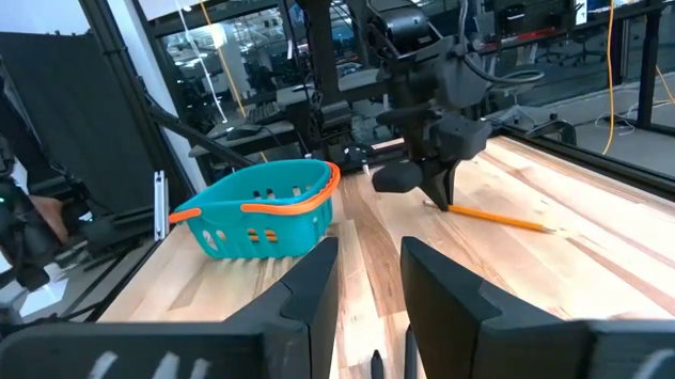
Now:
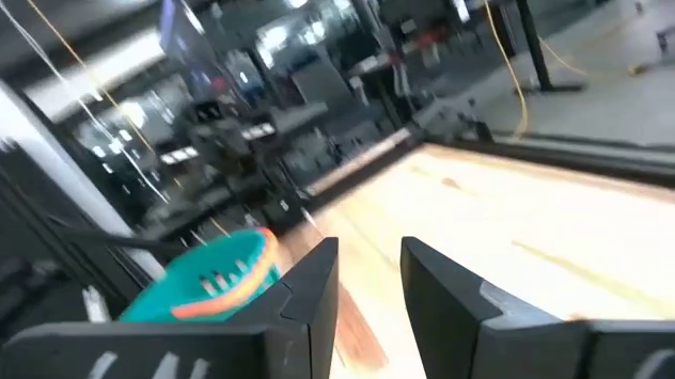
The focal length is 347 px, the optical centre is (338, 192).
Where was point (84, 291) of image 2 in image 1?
[156, 174]
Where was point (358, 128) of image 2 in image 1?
hidden
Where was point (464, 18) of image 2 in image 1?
[580, 24]
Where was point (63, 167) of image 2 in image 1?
[147, 66]
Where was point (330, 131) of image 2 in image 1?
[400, 103]
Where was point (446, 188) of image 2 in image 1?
[513, 178]
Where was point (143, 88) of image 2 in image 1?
[235, 11]
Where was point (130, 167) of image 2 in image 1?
[203, 84]
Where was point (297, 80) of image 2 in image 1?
hidden
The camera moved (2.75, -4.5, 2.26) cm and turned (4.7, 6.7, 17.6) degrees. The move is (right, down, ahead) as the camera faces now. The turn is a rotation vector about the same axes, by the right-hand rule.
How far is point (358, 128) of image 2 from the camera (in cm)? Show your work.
In image 1: hidden, so can't triangulate
Estimated depth ≈ 350.9 cm
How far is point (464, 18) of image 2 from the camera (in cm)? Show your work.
In image 1: (580, 24)
Lens distortion: small
Corrected for the turn = (580, 24) rotated by (-4.7, -6.7, -17.6) degrees = (466, 14)
Shift in y = 14 - 18 = -4 px, too small to triangulate
Estimated depth ≈ 266.3 cm
